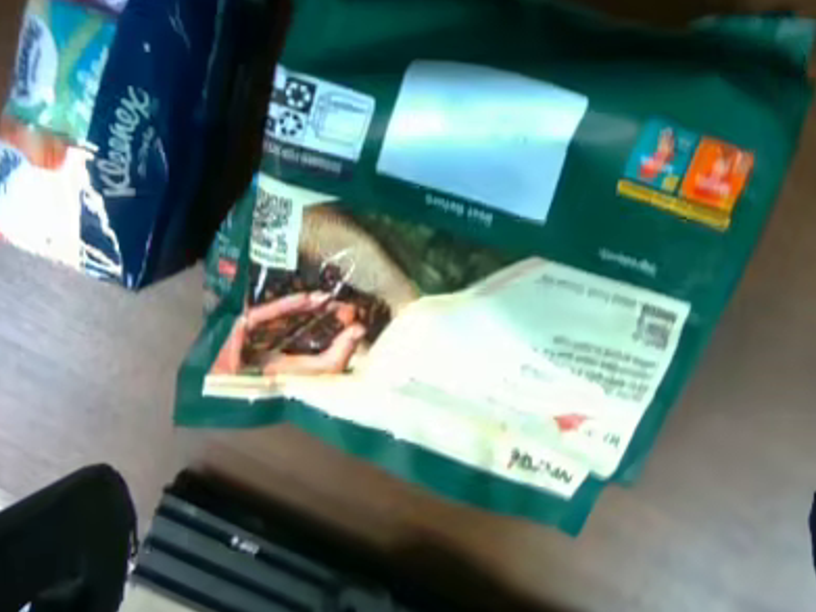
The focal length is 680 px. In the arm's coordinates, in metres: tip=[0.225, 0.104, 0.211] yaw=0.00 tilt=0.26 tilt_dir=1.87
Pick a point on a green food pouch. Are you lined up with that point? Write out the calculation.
Green food pouch: at (493, 230)
Going straight down, the gripper lands at: (518, 275)
Gap right in the picture ≈ -0.009 m
Gap up in the picture ≈ 0.016 m
Picture right, in the arm's axes = (cos(yaw), sin(yaw)) = (cos(0.00), sin(0.00)) = (1.000, 0.000)
Picture up, in the arm's axes = (-sin(yaw), cos(yaw)) = (0.000, 1.000)
Move = gap right × picture right + gap up × picture up = -0.009 × (1.000, 0.000) + 0.016 × (0.000, 1.000) = (-0.009, 0.016) m
Goal = tip + move = (0.225, 0.104) + (-0.009, 0.016) = (0.216, 0.120) m
Distance to move = √((-0.009)² + 0.016²) = 0.018 m
Lined up (within 0.02 m)? 0.018 < 0.02, so yes
